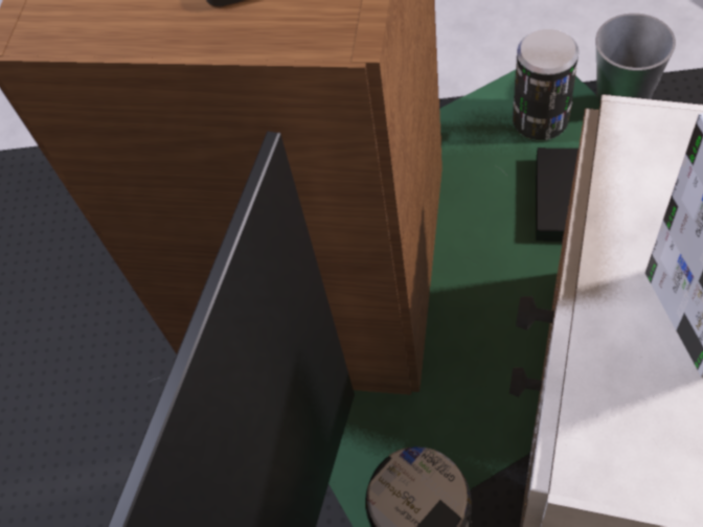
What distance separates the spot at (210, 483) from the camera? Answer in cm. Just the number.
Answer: 48.8
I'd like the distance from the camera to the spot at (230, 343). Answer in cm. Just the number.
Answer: 47.9
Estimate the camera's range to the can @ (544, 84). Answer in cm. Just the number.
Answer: 96.8
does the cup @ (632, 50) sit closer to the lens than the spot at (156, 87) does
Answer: No
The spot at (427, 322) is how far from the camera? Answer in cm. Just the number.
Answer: 95.1
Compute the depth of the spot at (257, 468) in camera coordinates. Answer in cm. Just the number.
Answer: 56.8
